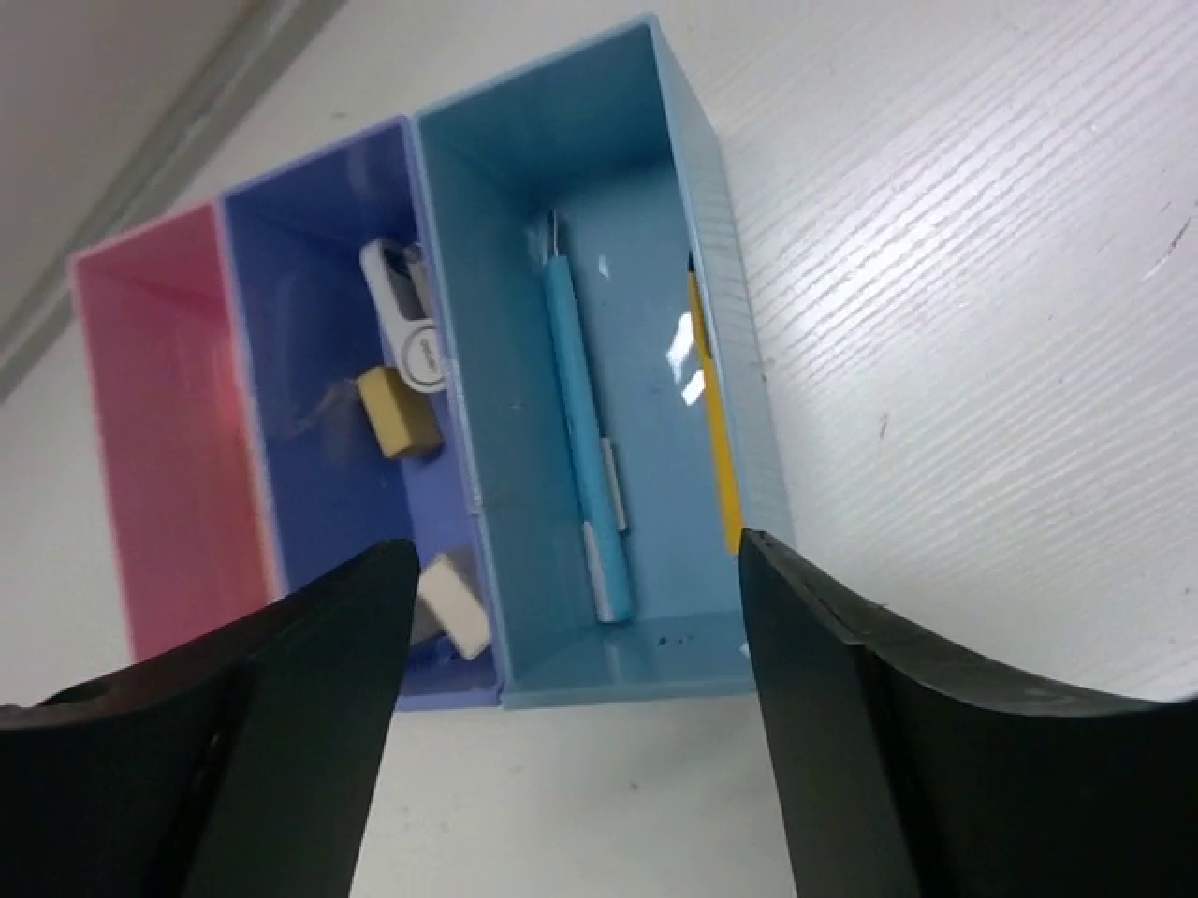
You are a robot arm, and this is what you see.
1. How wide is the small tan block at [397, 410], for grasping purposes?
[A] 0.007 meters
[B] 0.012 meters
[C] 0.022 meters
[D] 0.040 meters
[C]
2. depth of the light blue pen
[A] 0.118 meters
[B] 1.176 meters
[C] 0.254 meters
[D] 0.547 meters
[C]
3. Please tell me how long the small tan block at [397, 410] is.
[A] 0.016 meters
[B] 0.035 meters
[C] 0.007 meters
[B]
